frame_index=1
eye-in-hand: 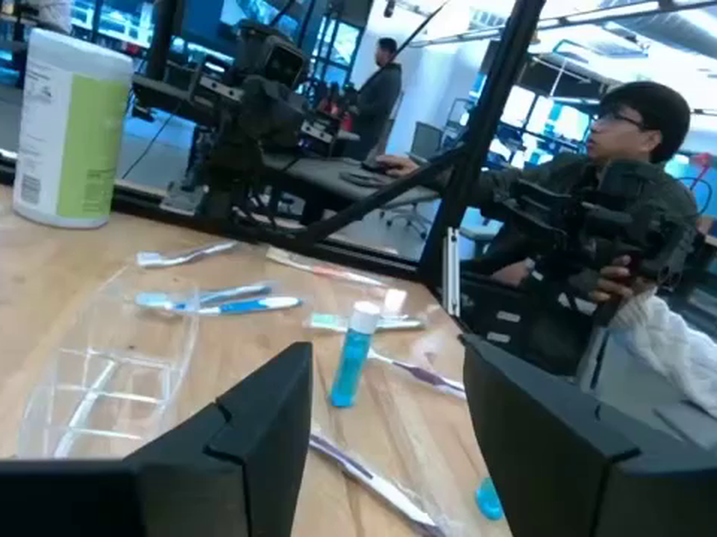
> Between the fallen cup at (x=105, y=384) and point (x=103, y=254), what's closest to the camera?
The fallen cup at (x=105, y=384)
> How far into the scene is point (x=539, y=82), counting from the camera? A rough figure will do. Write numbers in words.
Five thousand seventy-six millimetres
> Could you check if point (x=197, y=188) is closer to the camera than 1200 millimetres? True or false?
True
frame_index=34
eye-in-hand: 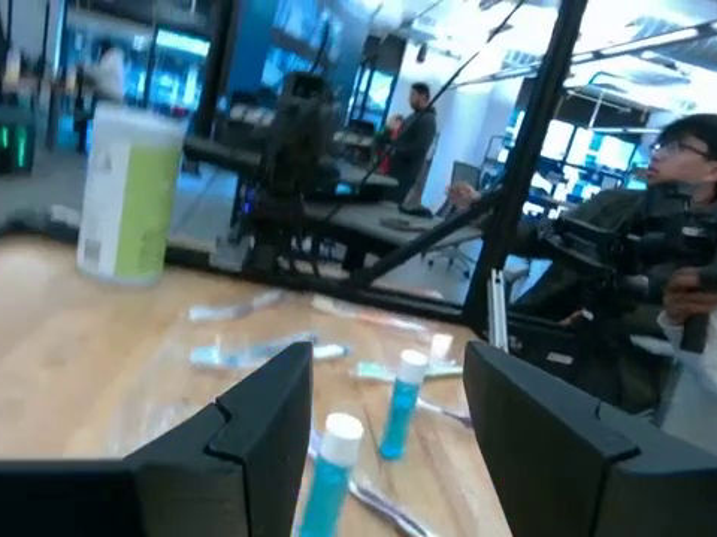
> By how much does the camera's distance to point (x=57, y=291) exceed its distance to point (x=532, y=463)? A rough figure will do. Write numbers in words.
Four hundred seventy-eight millimetres
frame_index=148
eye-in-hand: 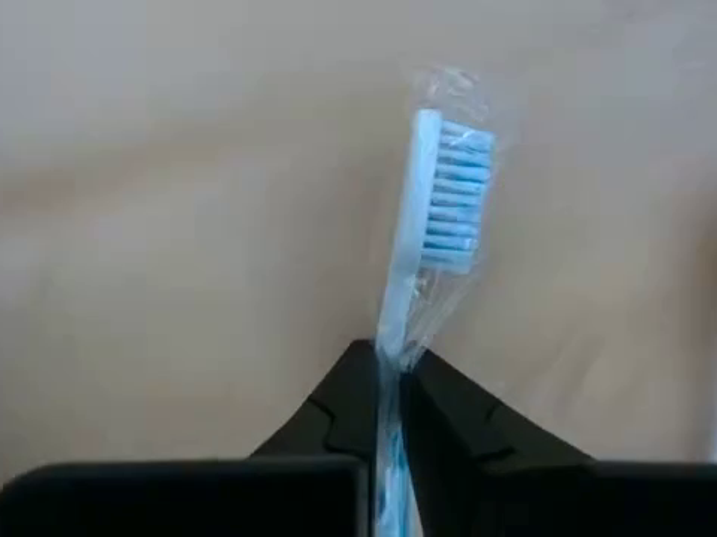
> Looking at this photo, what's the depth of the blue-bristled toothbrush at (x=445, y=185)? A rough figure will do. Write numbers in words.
One hundred five millimetres
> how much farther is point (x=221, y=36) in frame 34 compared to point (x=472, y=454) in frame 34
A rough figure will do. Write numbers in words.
Seven hundred thirty-four millimetres
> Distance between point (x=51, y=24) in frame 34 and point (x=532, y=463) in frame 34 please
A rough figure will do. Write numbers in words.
Five thousand seven hundred eighteen millimetres
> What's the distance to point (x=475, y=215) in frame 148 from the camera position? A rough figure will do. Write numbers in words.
One hundred eight millimetres
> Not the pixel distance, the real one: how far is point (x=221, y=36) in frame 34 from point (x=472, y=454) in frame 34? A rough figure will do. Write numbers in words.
One thousand one hundred forty-one millimetres
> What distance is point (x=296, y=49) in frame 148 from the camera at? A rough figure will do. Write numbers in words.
One hundred nine millimetres
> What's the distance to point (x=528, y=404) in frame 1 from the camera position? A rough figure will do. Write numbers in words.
Seventy-seven millimetres
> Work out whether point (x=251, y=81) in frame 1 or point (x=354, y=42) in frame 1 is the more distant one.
Point (x=354, y=42) in frame 1
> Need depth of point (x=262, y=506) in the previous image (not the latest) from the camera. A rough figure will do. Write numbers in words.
Sixty-six millimetres
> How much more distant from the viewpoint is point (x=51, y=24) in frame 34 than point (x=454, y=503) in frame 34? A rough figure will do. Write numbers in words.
Four thousand thirty-three millimetres
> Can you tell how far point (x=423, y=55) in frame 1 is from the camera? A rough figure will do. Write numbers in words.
Four thousand eight hundred sixty-eight millimetres
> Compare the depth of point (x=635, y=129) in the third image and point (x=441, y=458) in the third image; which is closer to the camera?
Point (x=441, y=458) in the third image
